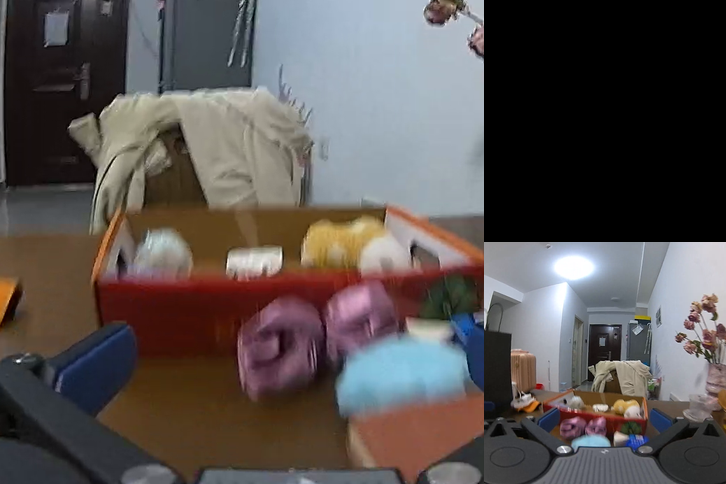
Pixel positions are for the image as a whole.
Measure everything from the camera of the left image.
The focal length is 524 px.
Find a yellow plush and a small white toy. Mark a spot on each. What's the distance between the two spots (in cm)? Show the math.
Yellow plush: pixel (341, 240), depth ≈ 57.6 cm
Small white toy: pixel (255, 261), depth ≈ 58.1 cm
Offset across the image ≈ 9.9 cm
Depth offset = 58.1 - 57.6 = 0.5 cm
Total distance = √(offset across the image² + depth offset²) = √(9.9² + 0.5²) = 9.9 cm
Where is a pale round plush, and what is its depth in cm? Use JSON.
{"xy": [164, 252], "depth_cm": 50.4}
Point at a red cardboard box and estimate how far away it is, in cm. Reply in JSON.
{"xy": [194, 302], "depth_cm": 37.3}
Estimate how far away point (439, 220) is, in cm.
87.1
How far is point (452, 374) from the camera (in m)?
0.32
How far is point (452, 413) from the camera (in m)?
0.28
